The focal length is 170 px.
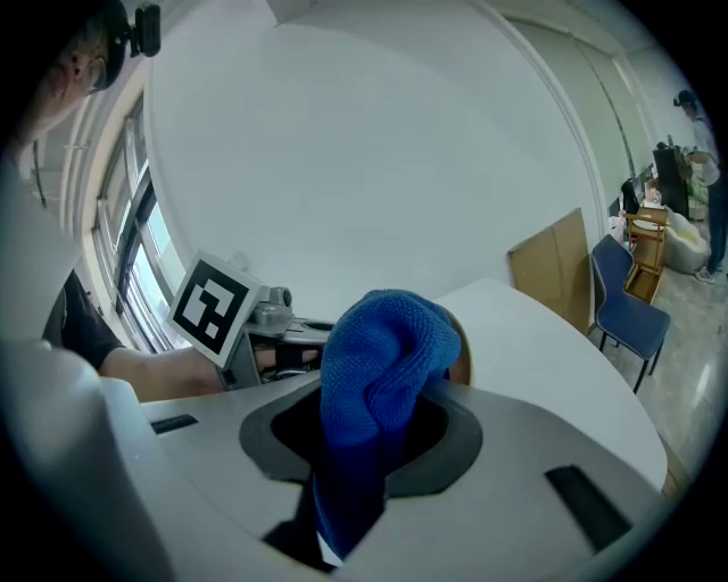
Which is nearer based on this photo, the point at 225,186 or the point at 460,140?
the point at 460,140

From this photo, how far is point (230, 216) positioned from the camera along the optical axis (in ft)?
2.007

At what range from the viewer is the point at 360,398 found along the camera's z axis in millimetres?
66

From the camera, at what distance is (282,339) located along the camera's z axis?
12.5 cm

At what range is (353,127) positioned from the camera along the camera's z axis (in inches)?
19.52

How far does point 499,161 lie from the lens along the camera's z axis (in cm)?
49.8

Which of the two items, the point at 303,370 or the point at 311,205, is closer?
the point at 303,370

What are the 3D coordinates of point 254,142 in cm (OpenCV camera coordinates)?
(-45.9, -60.1, 50.9)

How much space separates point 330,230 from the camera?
0.625m

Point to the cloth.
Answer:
(382, 352)

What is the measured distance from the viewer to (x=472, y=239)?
611mm

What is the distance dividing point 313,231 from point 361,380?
25.52 inches

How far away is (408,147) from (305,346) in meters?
0.709

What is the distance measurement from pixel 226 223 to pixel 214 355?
80.9 cm

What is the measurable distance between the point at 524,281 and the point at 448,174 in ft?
1.931

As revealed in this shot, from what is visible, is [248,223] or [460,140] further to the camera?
[248,223]

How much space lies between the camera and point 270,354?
122 millimetres

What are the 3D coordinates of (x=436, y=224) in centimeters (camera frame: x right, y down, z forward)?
(26.9, -23.8, 60.1)
